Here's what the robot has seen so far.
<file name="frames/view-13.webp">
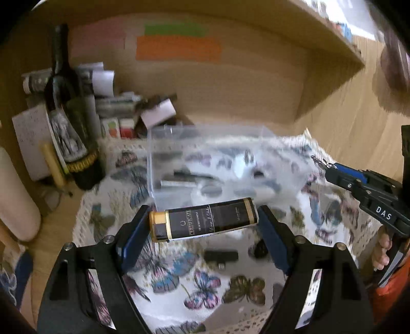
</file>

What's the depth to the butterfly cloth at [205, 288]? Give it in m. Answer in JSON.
{"value_m": 0.142}

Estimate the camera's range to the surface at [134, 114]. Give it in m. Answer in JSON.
{"value_m": 0.266}

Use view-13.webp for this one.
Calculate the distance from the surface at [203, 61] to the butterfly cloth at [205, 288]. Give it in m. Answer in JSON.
{"value_m": 0.432}

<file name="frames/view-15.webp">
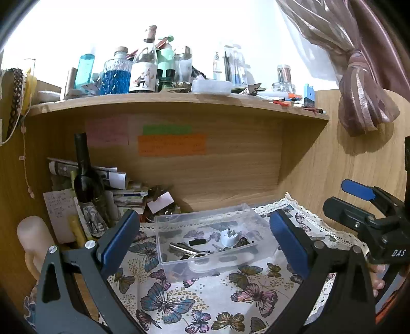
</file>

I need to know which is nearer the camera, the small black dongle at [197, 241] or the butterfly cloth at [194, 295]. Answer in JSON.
{"value": "butterfly cloth"}

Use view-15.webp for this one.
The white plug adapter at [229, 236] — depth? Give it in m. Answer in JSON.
{"value_m": 0.358}

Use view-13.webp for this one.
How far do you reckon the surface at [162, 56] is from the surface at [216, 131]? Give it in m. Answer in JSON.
{"value_m": 0.221}

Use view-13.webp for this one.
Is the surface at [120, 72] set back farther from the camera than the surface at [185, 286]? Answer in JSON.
{"value": true}

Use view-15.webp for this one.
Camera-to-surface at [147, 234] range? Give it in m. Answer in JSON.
{"value_m": 0.370}

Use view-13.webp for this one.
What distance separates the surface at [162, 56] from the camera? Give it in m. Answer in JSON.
{"value_m": 0.290}

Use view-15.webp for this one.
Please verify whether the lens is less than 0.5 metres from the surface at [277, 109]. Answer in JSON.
{"value": true}

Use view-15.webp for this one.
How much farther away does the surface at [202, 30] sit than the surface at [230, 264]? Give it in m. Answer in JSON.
{"value_m": 0.125}

